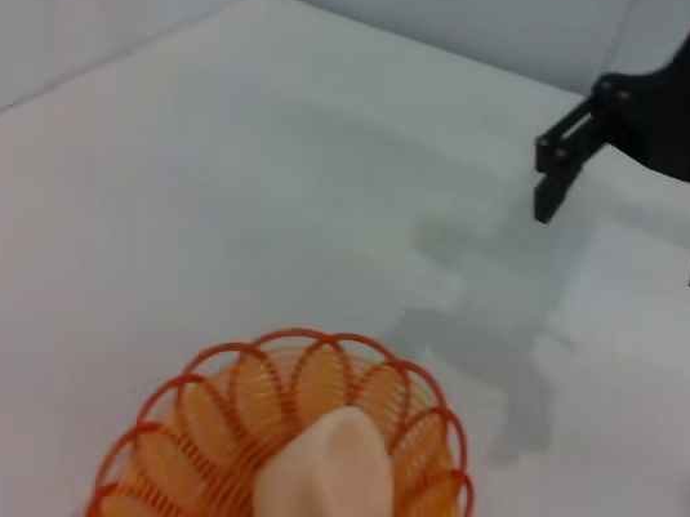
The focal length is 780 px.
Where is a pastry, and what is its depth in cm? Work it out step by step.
Location: (326, 464)
Edges: (270, 461), (390, 461)
Apparent span = 390 - 270 = 120 px
Real span ≈ 4.7 cm
Distance from the camera = focal length · real span / apparent span = 780 · 4.7 / 120 = 30.6 cm
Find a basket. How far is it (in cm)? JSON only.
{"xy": [217, 422], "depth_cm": 33.3}
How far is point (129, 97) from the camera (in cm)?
60.7
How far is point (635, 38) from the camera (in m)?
0.824
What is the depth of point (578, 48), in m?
0.842
